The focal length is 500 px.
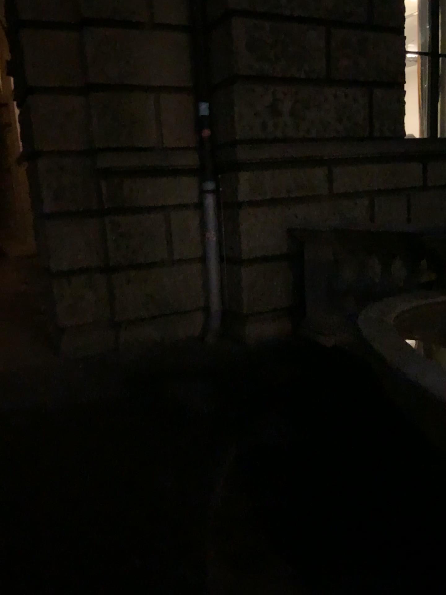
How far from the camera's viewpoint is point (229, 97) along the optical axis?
13.8 ft

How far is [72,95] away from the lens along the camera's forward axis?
4.16m

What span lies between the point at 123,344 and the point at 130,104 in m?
2.13

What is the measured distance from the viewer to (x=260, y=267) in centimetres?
452

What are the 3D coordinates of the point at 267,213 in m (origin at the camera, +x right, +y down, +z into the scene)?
(0.41, -0.70, 4.50)

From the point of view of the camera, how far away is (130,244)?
451 cm

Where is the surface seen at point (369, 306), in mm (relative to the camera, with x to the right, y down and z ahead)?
(735, 79, 2475)

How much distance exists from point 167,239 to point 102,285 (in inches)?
28.8

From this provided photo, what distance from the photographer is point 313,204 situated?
466 cm

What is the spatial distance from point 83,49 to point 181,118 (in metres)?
0.97

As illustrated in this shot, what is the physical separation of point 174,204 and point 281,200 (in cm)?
98

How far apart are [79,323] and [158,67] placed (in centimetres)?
236

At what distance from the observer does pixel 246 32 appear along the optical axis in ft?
13.7

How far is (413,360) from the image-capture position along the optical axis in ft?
5.76

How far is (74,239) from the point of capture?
4.37m

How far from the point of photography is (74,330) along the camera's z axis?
14.9 feet

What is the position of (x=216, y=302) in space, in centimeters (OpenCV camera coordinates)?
(-6, 11, 483)

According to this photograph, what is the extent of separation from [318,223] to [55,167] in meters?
2.41
